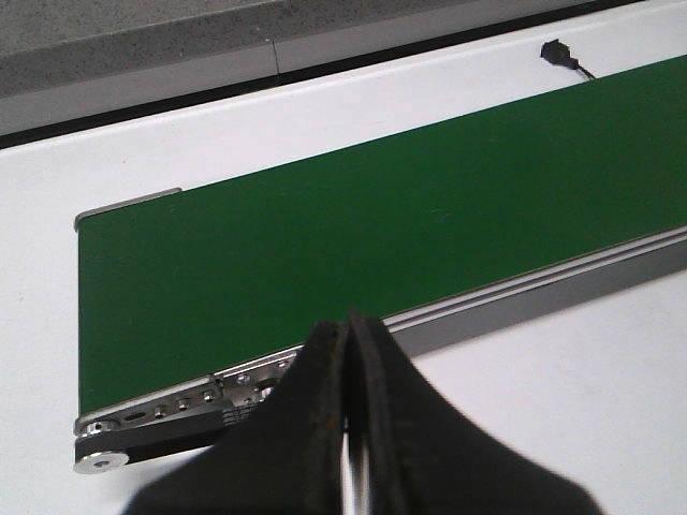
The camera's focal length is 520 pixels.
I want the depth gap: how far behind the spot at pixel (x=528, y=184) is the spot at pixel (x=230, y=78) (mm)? 180
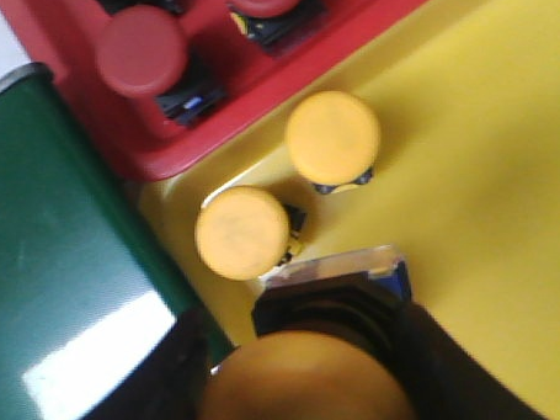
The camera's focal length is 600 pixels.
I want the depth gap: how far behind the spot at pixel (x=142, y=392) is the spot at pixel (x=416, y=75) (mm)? 227
